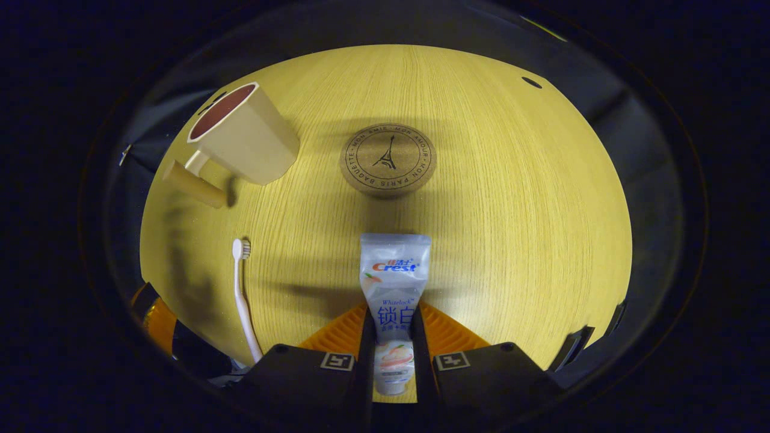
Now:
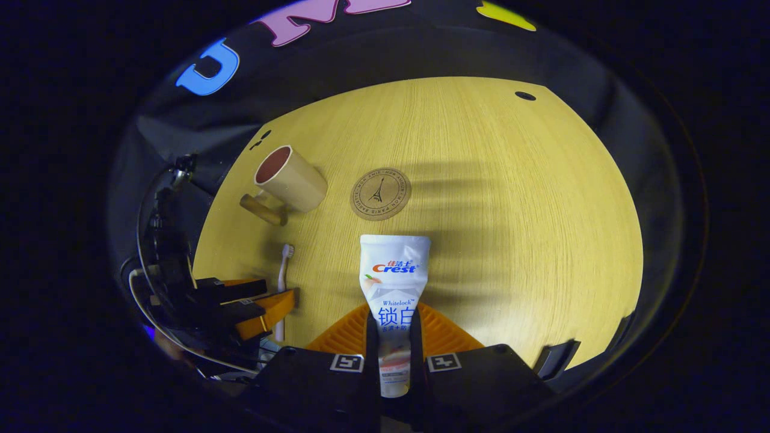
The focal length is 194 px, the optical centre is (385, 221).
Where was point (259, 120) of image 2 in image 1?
[216, 84]
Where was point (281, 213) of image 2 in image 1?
[227, 189]
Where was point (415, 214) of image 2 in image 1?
[449, 192]
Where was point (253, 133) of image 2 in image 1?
[206, 99]
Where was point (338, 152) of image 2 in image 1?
[316, 104]
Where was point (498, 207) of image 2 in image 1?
[539, 192]
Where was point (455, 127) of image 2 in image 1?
[472, 94]
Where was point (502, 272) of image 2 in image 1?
[547, 268]
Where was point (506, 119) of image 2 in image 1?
[521, 100]
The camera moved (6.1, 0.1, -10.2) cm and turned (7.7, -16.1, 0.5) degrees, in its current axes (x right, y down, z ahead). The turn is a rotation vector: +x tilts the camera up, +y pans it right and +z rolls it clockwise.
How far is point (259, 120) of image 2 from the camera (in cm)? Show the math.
Same point in image 1: (216, 84)
Lens distortion: too large to triangulate
Depth ≈ 57.8 cm
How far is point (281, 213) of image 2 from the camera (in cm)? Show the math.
Same point in image 1: (227, 189)
Lens distortion: too large to triangulate
Depth ≈ 34.0 cm
